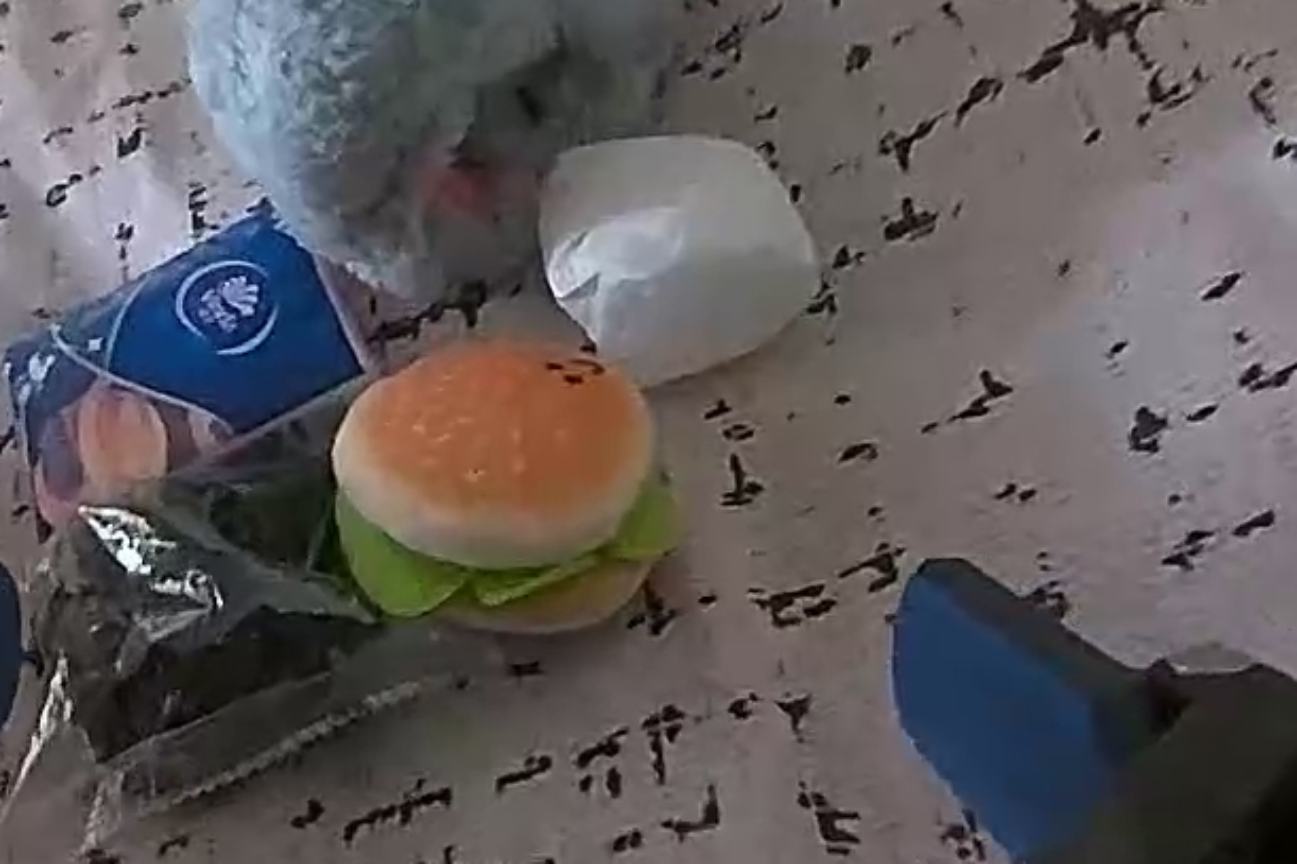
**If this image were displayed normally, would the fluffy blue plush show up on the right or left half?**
left

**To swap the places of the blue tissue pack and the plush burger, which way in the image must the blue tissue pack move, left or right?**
right

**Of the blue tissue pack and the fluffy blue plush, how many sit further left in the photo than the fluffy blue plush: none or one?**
one

